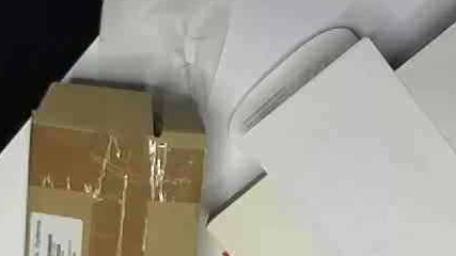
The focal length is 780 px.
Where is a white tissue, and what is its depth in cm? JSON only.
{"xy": [164, 15], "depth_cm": 69.1}
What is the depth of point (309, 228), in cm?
69.8
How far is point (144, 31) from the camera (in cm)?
69.5
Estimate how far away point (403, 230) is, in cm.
69.3
